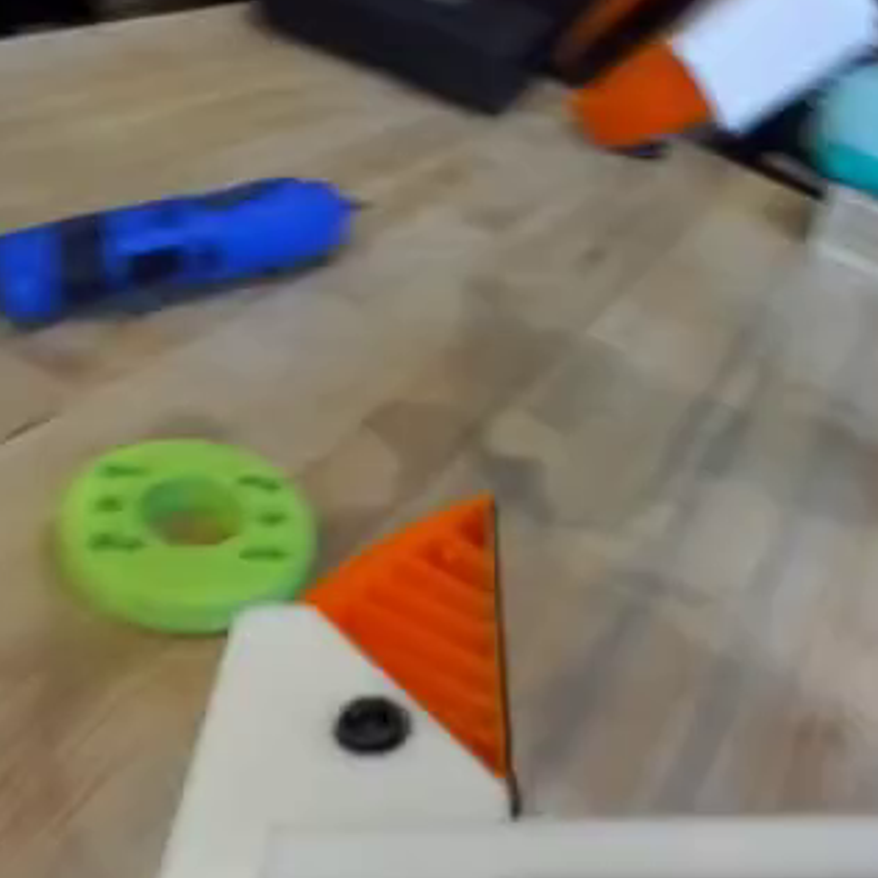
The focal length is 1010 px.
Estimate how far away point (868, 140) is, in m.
0.800
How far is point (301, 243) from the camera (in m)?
0.542
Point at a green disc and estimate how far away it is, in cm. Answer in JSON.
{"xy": [187, 515], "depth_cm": 38.7}
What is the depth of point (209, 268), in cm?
50.4
